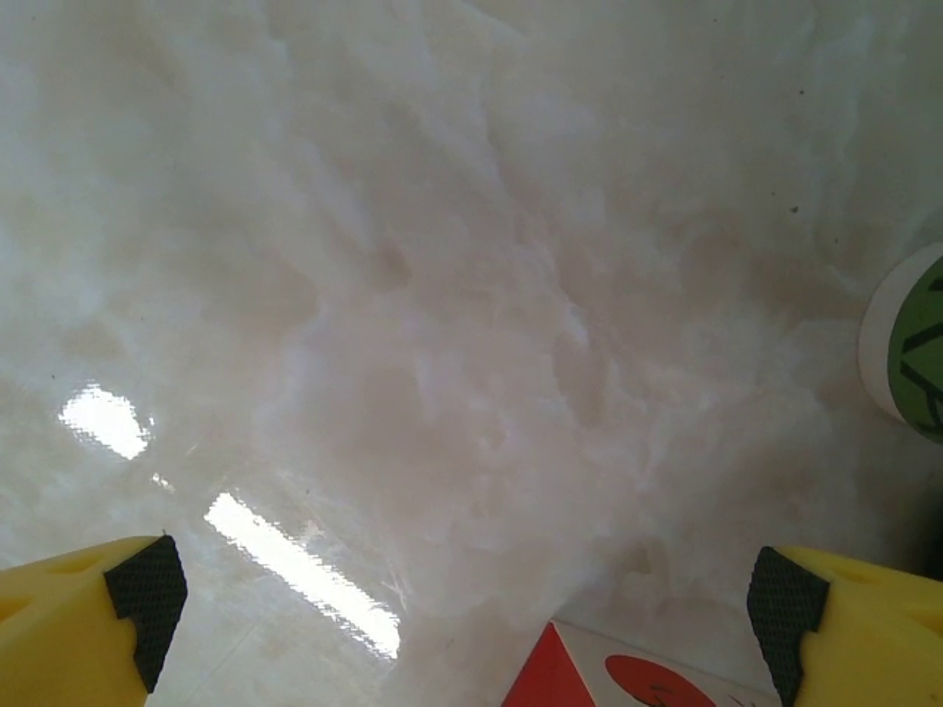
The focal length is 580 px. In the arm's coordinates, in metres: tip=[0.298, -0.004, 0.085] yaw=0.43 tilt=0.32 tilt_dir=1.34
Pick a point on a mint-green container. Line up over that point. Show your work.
Mint-green container: pixel (902, 324)
Where the gripper would land: (413, 428)
Offset right in the picture ≈ 0.138 m
Offset up in the picture ≈ 0.029 m
Picture right, in the arm's axes = (cos(yaw), sin(yaw)) = (cos(0.43), sin(0.43)) = (0.909, 0.417)
Picture up, in the arm's axes = (-sin(yaw), cos(yaw)) = (-0.417, 0.909)
Move = offset right × picture right + offset up × picture up = 0.138 × (0.909, 0.417) + 0.029 × (-0.417, 0.909) = (0.113, 0.084) m
Goal = tip + move = (0.298, -0.004) + (0.113, 0.084) = (0.411, 0.080) m
Distance to move = √(0.113² + 0.084²) = 0.141 m
Lined up already (within 0.02 m)? 0.141 ≥ 0.02, so no
